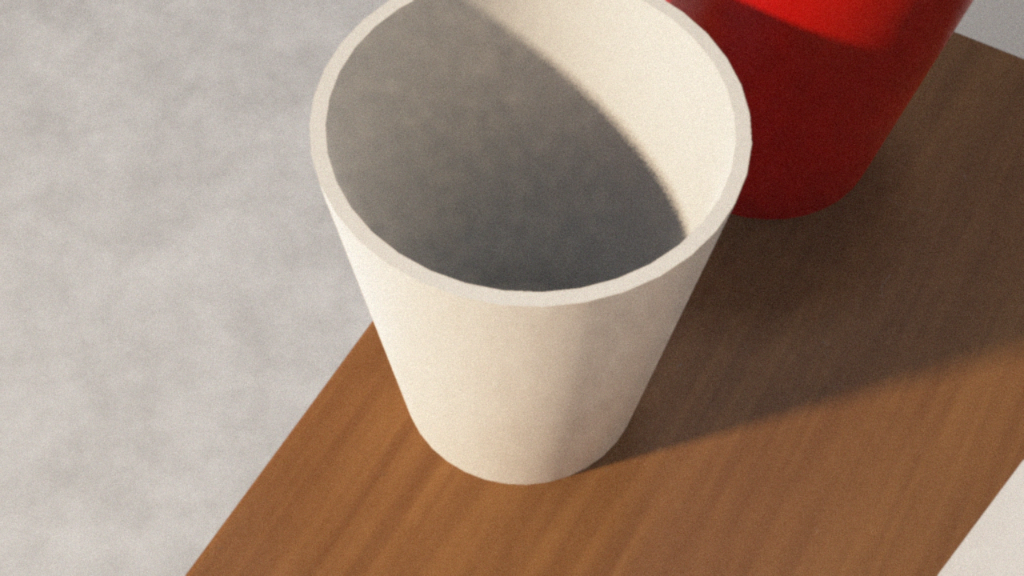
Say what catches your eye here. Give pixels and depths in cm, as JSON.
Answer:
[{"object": "cup", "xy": [529, 203], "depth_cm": 33.6}]

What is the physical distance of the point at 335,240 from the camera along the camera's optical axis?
138.9 cm

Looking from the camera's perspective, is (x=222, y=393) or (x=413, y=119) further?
(x=222, y=393)

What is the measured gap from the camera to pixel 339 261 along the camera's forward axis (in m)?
1.376

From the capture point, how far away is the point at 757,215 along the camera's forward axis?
0.374 m

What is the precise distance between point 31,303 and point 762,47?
1163 mm

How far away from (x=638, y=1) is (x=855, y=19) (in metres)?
0.049

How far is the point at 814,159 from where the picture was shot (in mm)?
347

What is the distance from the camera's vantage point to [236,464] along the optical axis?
1.254 m

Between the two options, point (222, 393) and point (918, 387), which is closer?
point (918, 387)

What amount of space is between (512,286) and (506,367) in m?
0.093

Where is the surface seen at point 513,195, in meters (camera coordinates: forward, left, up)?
(0.334, 0.000, 0.022)

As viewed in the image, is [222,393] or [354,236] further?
[222,393]

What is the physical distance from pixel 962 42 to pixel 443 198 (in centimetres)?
18.1

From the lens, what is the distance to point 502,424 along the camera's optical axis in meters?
0.295

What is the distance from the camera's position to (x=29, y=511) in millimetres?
1226

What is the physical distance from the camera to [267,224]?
1399mm

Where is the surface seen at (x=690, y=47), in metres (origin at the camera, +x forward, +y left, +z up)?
(0.277, -0.036, 0.048)
